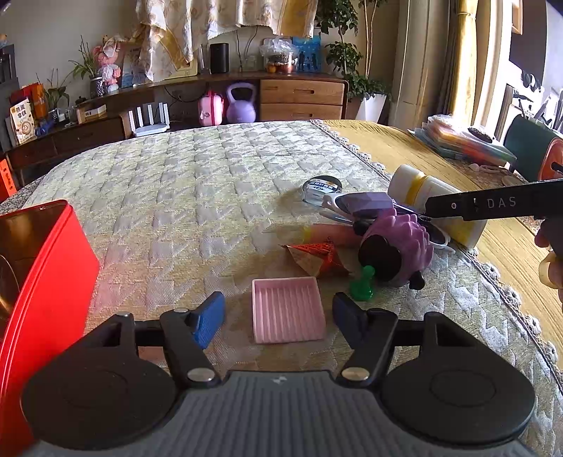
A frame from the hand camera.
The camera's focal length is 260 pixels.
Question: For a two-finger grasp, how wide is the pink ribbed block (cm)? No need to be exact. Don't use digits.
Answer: Four centimetres

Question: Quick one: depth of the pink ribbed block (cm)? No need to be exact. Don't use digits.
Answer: Sixteen centimetres

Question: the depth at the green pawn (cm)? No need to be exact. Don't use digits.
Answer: Seventeen centimetres

